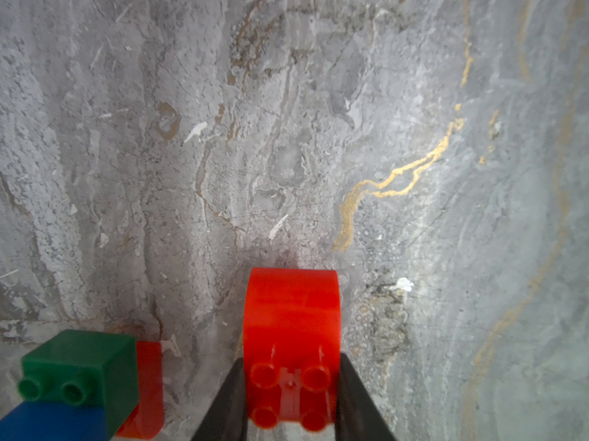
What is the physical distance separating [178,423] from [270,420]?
0.09m

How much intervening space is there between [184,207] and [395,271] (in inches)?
4.09

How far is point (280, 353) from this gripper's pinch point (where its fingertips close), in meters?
0.03

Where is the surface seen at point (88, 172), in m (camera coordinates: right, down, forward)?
(-0.097, -0.021, 0.115)

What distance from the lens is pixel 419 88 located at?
10.6 cm

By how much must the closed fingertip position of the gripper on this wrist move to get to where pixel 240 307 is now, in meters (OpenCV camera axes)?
(-0.025, -0.012, 0.028)

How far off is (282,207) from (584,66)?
0.13 metres

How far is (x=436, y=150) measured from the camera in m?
0.11

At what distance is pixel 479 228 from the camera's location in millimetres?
114

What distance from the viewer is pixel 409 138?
10.9cm

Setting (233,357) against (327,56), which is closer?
(327,56)

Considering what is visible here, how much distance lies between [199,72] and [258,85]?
26 millimetres

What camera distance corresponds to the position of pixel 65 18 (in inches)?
4.17

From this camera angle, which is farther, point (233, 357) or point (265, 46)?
point (233, 357)

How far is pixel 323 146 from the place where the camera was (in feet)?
0.36

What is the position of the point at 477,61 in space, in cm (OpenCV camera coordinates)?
(7.5, -6.1, 10.5)

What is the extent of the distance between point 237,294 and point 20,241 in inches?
4.37

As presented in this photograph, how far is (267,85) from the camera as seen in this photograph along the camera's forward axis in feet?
0.35

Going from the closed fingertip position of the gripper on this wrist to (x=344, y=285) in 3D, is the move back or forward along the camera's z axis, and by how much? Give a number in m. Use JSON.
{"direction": "forward", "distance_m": 0.025}

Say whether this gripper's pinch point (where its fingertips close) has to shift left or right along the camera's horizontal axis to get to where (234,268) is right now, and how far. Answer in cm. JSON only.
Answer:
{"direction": "left", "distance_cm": 2.8}

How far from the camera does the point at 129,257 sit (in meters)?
0.12

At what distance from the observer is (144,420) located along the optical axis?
0.376 feet

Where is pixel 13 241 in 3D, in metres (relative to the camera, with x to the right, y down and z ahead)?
(-0.140, 0.010, 0.120)

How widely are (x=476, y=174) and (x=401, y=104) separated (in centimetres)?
4.4
